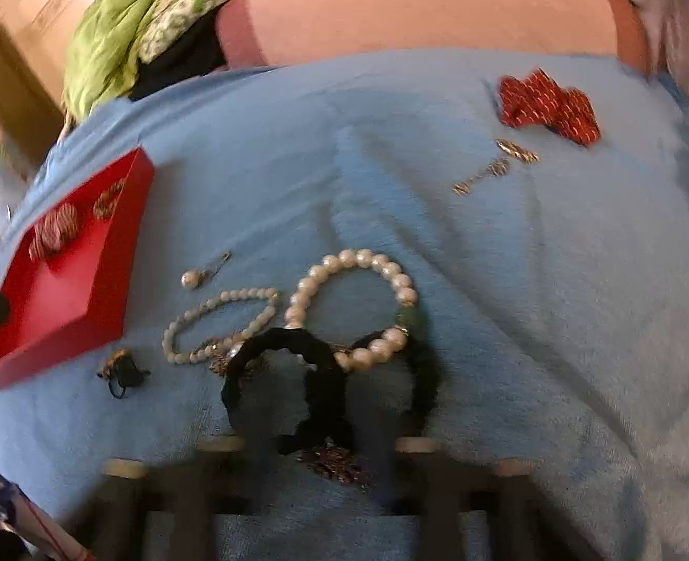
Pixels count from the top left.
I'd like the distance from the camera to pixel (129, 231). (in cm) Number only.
23.2
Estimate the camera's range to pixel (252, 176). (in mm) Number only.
247
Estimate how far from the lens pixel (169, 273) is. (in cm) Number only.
20.6
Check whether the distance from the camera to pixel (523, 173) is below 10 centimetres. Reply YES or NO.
NO
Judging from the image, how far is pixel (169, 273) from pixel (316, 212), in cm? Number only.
11.4
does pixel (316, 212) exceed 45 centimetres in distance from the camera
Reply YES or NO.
NO
